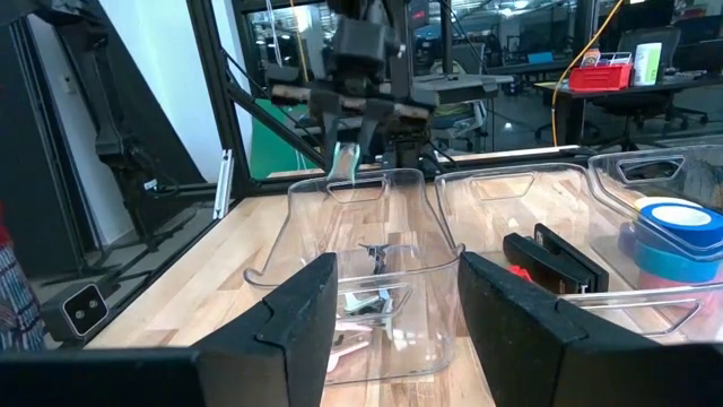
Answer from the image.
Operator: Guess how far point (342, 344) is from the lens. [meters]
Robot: Its depth is about 0.328m.
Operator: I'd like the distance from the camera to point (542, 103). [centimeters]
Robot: About 346.3cm from the camera.
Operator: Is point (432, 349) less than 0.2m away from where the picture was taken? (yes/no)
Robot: no
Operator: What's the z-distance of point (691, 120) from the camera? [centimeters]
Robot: Point (691, 120) sits about 314.2cm away.
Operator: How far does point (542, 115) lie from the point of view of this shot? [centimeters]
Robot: Roughly 346.5cm.
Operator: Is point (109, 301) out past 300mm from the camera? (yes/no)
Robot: yes
